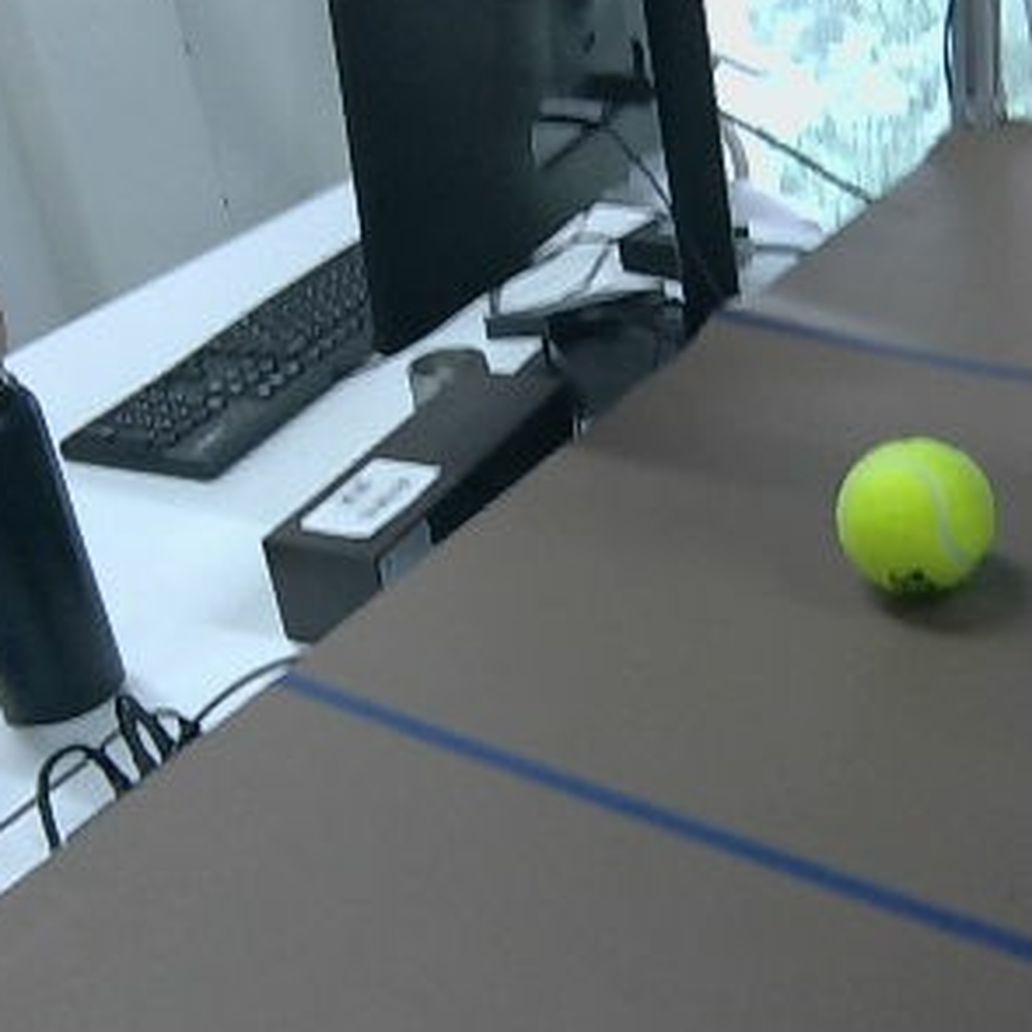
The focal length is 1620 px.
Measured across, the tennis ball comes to 3 inches.
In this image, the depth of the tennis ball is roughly 27 inches.
